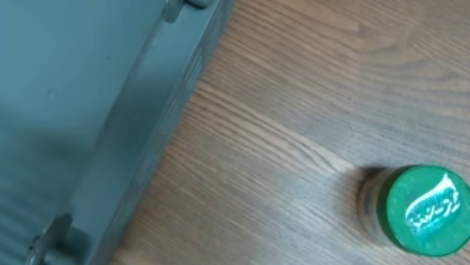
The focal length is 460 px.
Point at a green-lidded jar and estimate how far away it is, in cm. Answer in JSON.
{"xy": [415, 198], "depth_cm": 32.6}
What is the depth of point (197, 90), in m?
0.431
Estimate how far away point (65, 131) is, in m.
0.415
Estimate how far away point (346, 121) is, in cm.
42.3
